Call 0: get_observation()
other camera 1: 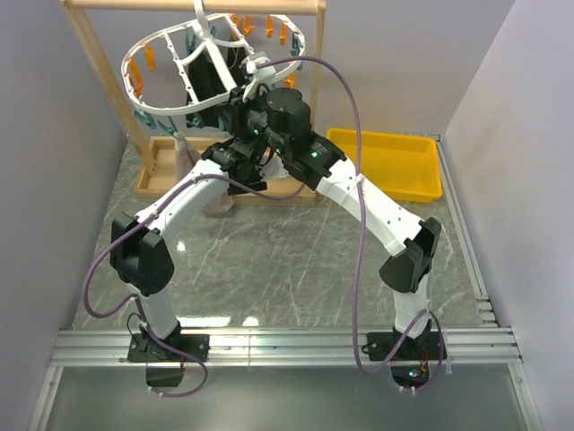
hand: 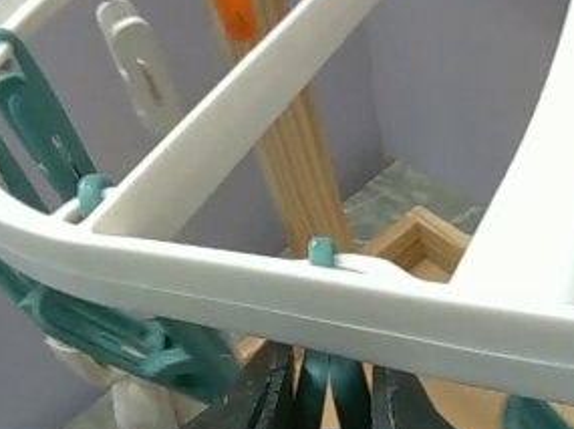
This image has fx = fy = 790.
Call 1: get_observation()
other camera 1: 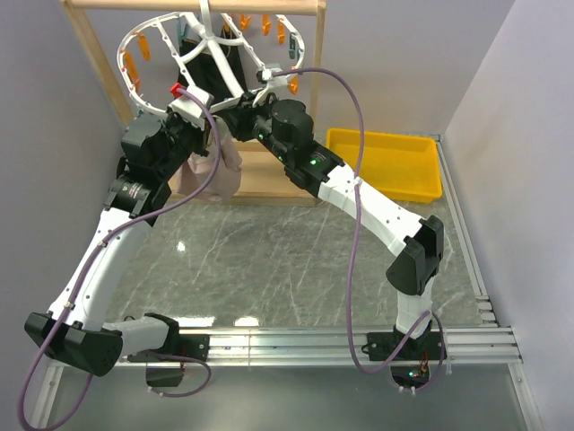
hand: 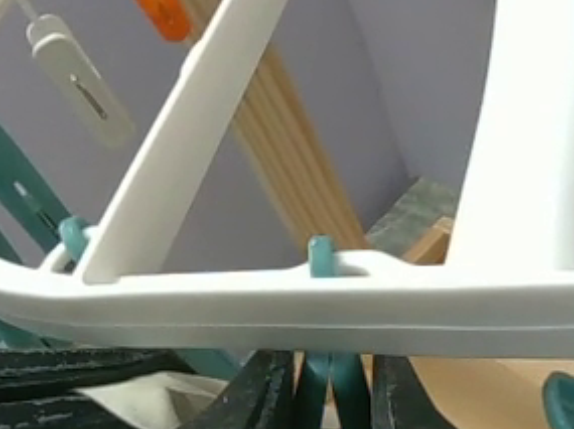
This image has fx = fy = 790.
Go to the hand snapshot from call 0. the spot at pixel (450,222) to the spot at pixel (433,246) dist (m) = 0.03
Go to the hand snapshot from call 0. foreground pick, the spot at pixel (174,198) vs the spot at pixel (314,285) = spot at pixel (314,285)
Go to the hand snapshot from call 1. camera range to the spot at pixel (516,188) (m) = 0.11
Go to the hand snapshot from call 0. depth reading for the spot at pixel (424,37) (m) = 0.70
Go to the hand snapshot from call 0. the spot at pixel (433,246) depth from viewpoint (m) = 0.69
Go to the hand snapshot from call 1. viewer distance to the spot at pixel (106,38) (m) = 0.59
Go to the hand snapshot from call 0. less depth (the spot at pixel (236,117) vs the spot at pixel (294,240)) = spot at pixel (236,117)
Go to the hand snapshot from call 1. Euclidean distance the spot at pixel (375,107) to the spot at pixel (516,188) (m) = 0.68
